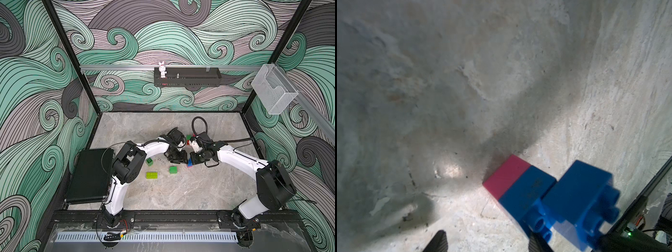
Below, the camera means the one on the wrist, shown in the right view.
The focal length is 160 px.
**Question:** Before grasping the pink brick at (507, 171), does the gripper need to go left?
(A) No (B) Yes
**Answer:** A

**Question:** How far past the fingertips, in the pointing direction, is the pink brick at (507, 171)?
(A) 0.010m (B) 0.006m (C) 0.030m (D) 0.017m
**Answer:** C

